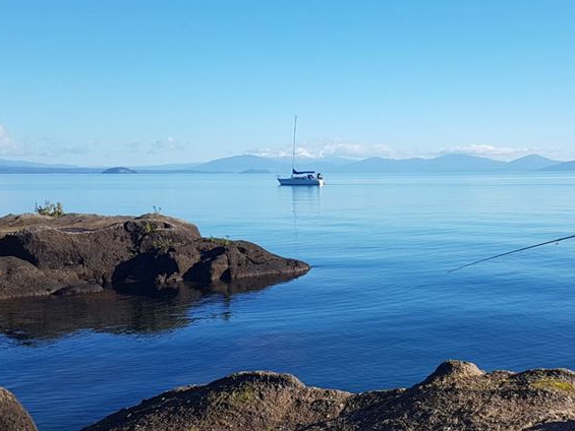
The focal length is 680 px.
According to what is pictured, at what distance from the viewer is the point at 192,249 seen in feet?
95.2

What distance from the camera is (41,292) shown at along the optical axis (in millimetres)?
25021

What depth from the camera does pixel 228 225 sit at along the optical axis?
56.5 metres

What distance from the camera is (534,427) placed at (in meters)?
5.72

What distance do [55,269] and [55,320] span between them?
5.52 metres

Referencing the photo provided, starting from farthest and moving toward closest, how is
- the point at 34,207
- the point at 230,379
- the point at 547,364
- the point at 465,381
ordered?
the point at 34,207 > the point at 547,364 > the point at 230,379 > the point at 465,381

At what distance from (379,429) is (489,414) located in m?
1.17

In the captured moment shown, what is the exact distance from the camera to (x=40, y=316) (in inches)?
858

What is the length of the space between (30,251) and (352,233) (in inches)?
984

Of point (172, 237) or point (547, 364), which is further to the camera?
point (172, 237)

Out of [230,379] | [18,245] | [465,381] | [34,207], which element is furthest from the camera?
[34,207]

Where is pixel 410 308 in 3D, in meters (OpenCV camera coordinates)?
(3.97, 3.00, 21.48)

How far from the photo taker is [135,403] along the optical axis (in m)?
13.4

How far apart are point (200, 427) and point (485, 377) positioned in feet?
11.3

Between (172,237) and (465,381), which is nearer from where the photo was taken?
(465,381)

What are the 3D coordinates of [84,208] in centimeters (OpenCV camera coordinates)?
(-2222, -67, 7987)

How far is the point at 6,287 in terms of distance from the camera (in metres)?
24.7

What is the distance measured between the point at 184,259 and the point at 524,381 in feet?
71.1

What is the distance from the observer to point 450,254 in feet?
110

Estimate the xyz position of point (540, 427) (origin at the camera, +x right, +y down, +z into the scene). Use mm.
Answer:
(2219, 1868, 5685)

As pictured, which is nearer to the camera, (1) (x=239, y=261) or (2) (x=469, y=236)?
(1) (x=239, y=261)

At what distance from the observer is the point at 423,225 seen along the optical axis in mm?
51519

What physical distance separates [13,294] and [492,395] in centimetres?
2107
